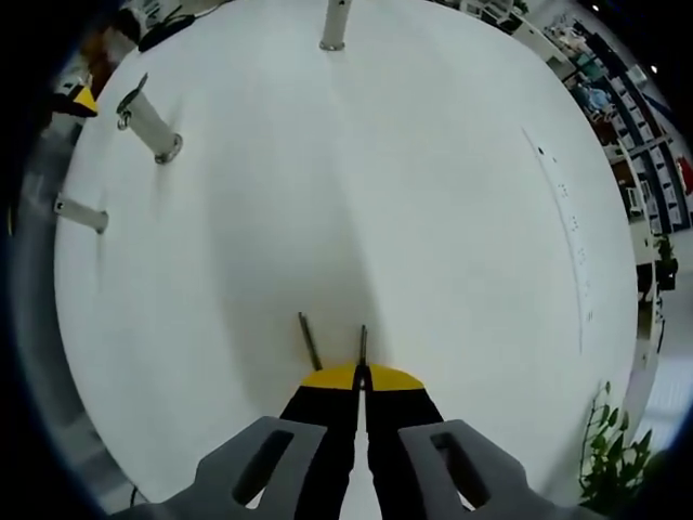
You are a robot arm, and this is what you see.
Which has the larger depth value, point [495, 361] or point [282, 345]?
point [495, 361]

What depth does the camera see the thin metal cotter pin @ [363, 345] at? Round it. Say it as you would aloud.
twelve centimetres

From the camera, how far is point [327, 113]? Round it. Say it as you would aloud.
fourteen centimetres

What's the z-distance of point [291, 152] from the camera? Round it. Say it as you would aloud.
thirteen centimetres

